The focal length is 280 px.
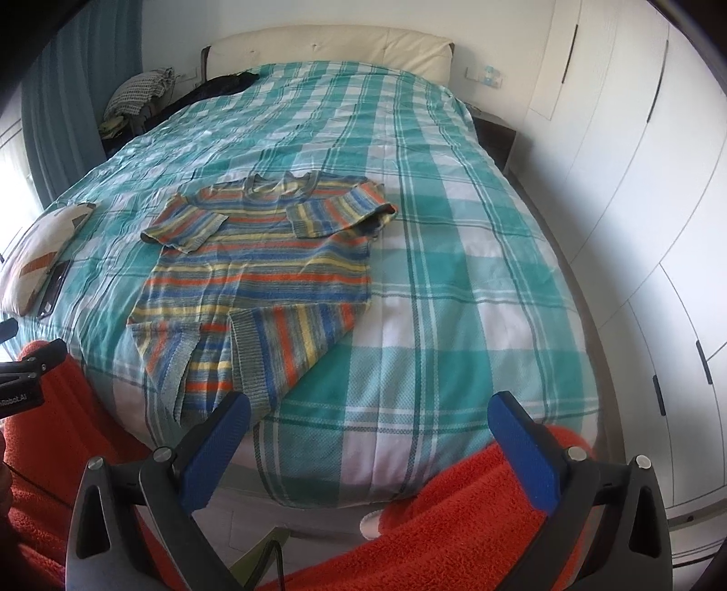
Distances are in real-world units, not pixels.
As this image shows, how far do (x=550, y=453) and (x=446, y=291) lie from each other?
1.072 ft

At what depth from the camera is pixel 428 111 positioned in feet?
3.47

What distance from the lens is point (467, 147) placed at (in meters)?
0.75

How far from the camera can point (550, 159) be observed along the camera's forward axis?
1.23 meters

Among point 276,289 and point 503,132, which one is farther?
point 503,132

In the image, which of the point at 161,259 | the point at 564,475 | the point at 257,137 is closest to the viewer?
the point at 564,475

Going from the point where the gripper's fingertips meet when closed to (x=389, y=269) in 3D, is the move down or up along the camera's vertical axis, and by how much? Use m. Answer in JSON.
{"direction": "up", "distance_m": 0.097}

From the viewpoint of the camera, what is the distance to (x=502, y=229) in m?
0.47

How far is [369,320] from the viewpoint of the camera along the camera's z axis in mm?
338

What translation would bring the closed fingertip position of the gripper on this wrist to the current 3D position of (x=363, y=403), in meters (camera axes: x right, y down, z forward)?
(-0.006, 0.058, 0.150)

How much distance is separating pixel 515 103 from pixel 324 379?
7.207ft

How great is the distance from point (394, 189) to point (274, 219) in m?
0.24

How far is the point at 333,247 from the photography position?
39.9cm

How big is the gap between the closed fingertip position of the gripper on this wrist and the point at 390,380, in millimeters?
171

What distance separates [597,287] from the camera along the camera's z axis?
3.034 feet

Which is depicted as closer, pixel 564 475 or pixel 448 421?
pixel 564 475

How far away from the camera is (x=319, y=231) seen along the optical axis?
42.3 centimetres

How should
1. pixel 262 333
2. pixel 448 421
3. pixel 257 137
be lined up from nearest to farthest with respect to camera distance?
pixel 448 421
pixel 262 333
pixel 257 137

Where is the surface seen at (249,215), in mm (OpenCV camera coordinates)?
(-212, -173, 448)

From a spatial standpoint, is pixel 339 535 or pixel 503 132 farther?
pixel 503 132

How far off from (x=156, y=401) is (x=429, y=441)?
1.062 feet

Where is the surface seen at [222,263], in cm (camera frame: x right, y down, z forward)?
(-21.6, -7.1, 37.1)

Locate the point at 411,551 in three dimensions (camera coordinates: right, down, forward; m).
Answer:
(0.039, 0.215, 0.181)

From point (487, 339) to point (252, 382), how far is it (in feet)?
0.94

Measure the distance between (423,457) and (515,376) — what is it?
15.0 cm

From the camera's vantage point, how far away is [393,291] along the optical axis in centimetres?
37.1

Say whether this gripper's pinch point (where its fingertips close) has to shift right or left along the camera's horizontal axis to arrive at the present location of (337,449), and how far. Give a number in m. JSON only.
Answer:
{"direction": "left", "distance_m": 0.032}
